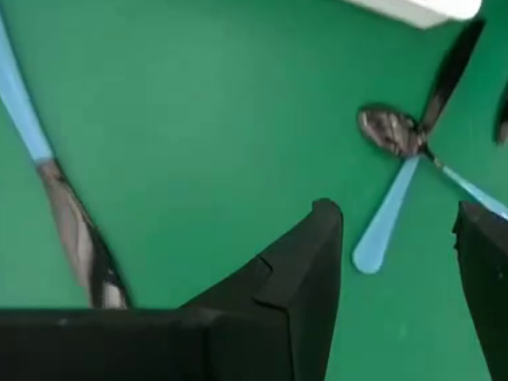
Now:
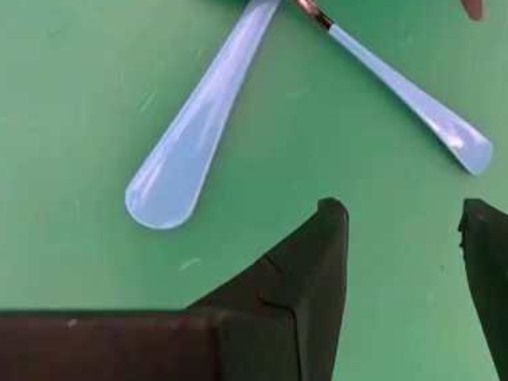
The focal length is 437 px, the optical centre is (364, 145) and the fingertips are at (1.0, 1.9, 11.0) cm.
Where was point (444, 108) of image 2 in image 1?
[498, 202]
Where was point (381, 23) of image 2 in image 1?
[464, 161]
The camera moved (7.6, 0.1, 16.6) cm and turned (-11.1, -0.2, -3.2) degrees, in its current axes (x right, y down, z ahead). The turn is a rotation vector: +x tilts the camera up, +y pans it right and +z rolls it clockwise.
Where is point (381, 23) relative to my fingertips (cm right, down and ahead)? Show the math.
In image 1: (464, 161)
Lens distortion: small
Without the rotation = (464, 161) rotated by (11.1, 0.2, 3.2) degrees = (468, 81)
Shift in x = 468 - 381 = 87 px
Pixels from centre = 468 - 364 = 104 px
Depth = (focal length * move right - pixels from centre * move ahead) / shift = (437 * 7.6 - 104 * 16.6) / 87 = (3321.2 - 1726.4) / 87 = 1594.8 / 87 = 18.3 cm
Right of the camera = (x - centre x) * depth / focal length = (381 - 364) * 18.3 / 437 = 0.7 cm
Down from the camera = (y - centre y) * depth / focal length = (23 - 145) * 18.3 / 437 = -5.1 cm
From the fingertips = (right, down, depth) - fingertips = (0.7, -5.1, 18.3) - (1.0, 1.9, 11.0) = (-0.3, -7.0, 7.3) cm
If I closed now, would that point be between the fingertips? no
